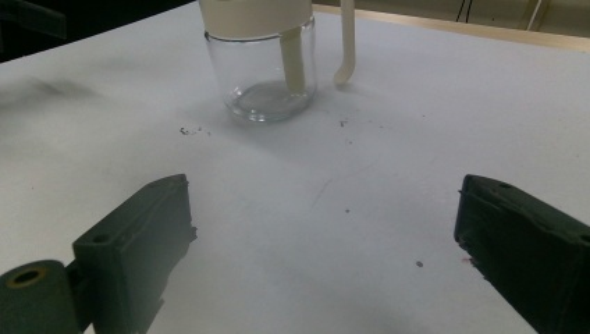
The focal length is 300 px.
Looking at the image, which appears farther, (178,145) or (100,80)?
(100,80)

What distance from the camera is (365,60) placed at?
315 mm

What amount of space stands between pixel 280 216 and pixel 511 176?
0.140m

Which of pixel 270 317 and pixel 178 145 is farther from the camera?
pixel 178 145

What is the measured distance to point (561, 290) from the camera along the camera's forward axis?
0.061 metres

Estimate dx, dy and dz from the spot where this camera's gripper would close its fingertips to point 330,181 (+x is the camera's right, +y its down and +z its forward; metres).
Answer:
(0.014, 0.003, 0.080)

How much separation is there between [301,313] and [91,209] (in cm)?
15.4

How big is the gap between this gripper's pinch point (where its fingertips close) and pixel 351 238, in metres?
0.061

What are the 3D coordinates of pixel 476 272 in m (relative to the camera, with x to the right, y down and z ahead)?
(0.085, 0.049, 0.140)

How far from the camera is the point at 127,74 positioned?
353 millimetres

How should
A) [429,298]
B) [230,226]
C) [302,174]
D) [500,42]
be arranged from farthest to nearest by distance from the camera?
[500,42], [302,174], [230,226], [429,298]

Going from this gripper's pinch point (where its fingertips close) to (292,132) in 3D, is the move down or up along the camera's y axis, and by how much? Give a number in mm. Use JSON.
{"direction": "up", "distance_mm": 33}

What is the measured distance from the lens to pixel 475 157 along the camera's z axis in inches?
7.67

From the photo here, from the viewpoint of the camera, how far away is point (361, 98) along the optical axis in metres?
0.262

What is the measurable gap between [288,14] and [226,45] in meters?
0.048

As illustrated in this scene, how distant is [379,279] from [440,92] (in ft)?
0.597

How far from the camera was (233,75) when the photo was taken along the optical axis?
22.5 centimetres

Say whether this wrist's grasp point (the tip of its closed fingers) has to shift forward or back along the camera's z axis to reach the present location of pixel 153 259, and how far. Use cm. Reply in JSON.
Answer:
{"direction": "back", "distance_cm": 4.8}

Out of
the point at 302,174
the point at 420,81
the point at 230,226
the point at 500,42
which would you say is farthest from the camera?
the point at 500,42

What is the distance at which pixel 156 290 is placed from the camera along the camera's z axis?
0.219 feet

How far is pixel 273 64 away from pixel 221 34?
0.040m

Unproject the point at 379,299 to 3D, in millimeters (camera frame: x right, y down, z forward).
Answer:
(38, 60, 136)

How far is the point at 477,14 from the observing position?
4.039ft

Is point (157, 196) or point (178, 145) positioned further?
point (178, 145)

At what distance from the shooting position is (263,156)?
21.8 centimetres

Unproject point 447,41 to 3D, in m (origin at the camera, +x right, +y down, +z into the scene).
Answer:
(0.169, -0.139, 0.333)

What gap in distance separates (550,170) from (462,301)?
0.110 meters
